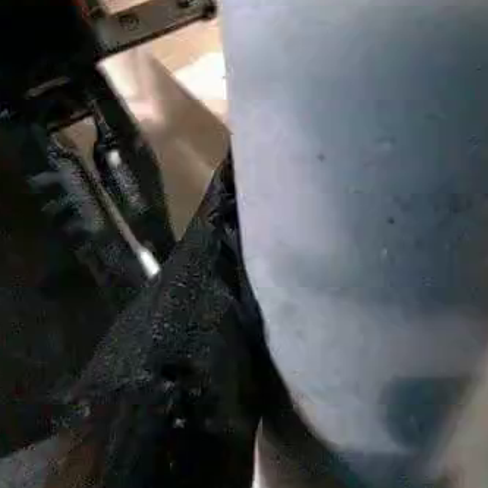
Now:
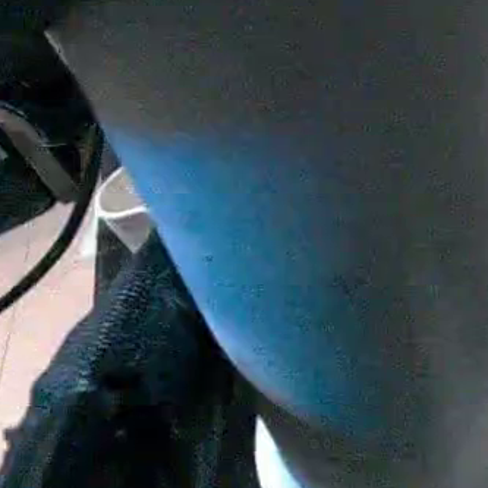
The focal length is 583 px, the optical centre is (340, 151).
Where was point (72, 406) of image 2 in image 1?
on the gripper
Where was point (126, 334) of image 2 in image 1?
on the gripper
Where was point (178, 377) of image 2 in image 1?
on the gripper
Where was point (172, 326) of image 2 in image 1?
on the gripper
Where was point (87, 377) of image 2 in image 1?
on the gripper
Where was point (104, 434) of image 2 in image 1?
on the gripper
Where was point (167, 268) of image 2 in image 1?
on the gripper
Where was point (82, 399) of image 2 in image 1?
on the gripper
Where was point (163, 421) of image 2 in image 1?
on the gripper
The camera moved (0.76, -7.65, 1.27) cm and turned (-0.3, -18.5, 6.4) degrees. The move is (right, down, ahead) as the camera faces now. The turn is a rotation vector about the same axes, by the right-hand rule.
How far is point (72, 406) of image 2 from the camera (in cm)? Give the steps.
Same point in image 1: it moves with the camera, so can't triangulate
Depth by eye ≈ 5.7 cm
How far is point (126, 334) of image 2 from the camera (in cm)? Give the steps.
Same point in image 1: it moves with the camera, so can't triangulate
Depth by eye ≈ 6.3 cm
